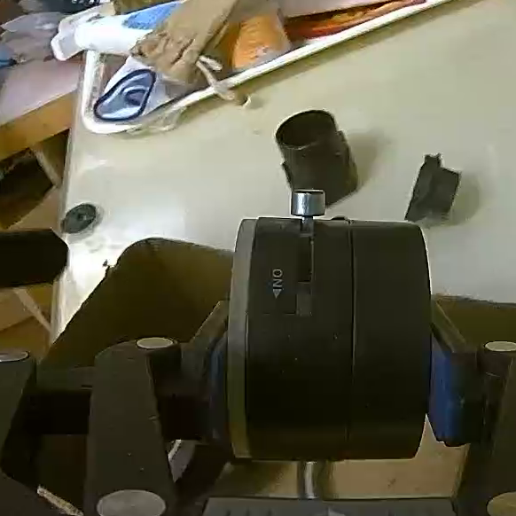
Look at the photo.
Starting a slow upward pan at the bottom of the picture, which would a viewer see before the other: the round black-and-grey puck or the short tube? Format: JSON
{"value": "the round black-and-grey puck"}
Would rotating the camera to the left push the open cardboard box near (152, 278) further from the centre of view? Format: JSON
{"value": "no"}
